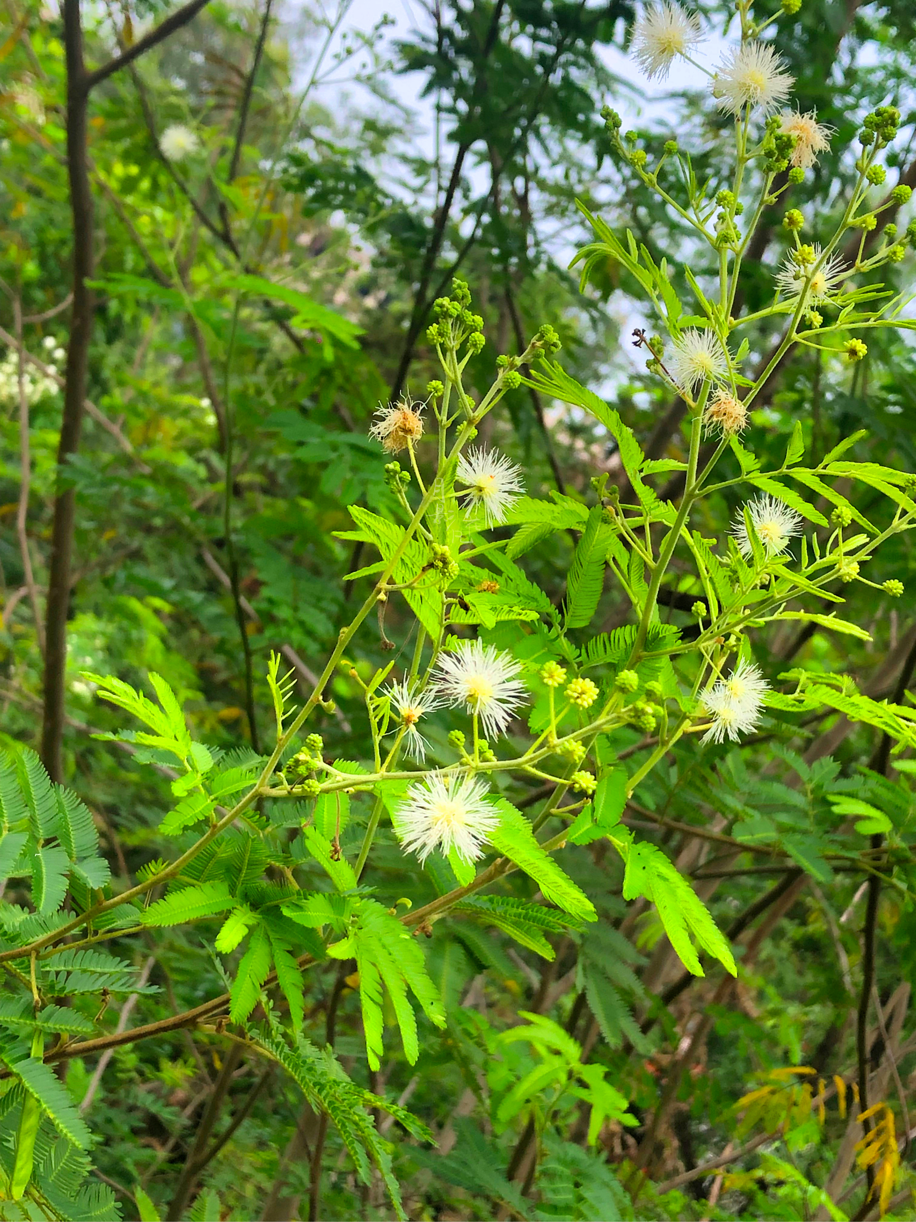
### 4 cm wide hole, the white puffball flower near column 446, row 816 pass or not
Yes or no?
Yes.

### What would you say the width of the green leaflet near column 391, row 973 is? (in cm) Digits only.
1.4

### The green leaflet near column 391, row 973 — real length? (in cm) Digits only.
3.4

